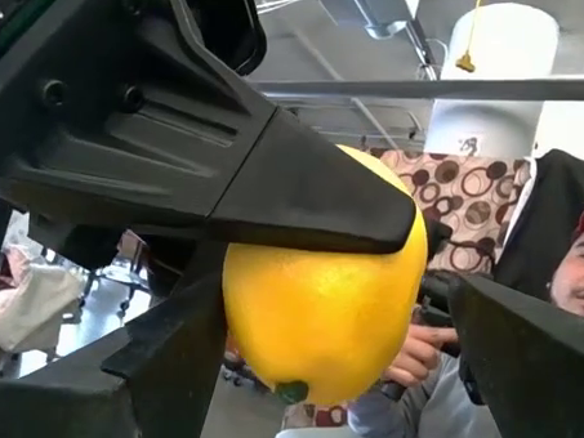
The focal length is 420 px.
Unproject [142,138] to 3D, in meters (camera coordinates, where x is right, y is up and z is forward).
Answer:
(-0.031, 0.017, 0.087)

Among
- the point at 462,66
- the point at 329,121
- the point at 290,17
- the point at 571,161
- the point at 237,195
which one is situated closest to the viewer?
the point at 237,195

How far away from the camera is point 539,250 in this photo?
1.165 metres

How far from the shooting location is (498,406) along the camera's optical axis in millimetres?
84

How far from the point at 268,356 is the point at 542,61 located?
207.4 centimetres

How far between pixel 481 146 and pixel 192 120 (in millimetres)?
1888

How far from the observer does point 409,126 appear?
132.29 inches

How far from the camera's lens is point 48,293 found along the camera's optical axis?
2114 millimetres

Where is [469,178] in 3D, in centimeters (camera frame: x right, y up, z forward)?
(59.2, 13.5, 137.5)

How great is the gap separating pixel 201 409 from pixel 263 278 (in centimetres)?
3.0

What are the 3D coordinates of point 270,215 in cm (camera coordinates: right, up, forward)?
(-0.4, 0.1, 7.8)

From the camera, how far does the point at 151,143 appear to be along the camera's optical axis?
0.283 ft

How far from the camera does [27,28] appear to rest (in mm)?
79

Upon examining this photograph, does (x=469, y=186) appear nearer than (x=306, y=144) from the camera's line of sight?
No

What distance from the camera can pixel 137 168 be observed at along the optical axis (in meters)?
0.082

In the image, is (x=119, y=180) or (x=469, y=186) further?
(x=469, y=186)

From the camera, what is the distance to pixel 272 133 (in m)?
0.085

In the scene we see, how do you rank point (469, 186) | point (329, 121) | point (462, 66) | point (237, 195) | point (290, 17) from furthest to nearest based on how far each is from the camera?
point (329, 121), point (290, 17), point (462, 66), point (469, 186), point (237, 195)

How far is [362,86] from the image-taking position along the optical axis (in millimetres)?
1944

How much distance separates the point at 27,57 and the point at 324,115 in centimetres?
377.7

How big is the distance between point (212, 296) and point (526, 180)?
139.0 centimetres

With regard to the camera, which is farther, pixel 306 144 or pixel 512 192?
pixel 512 192

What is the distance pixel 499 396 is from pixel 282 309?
4.8cm
